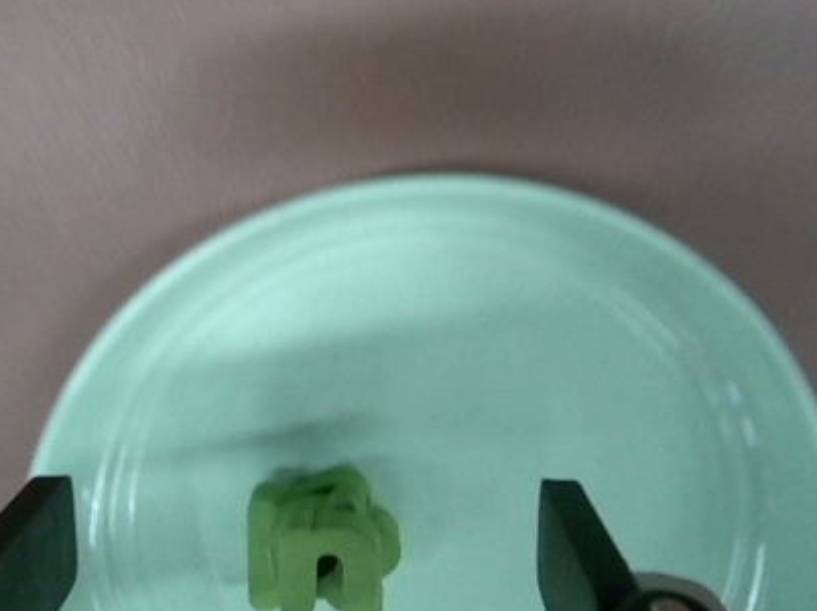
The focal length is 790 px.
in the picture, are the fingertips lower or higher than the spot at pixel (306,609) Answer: higher
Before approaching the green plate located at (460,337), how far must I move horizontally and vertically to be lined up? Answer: right by 3.7 centimetres, up by 3.0 centimetres
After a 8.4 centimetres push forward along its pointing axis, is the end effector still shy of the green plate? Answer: no
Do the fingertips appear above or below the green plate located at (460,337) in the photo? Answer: below
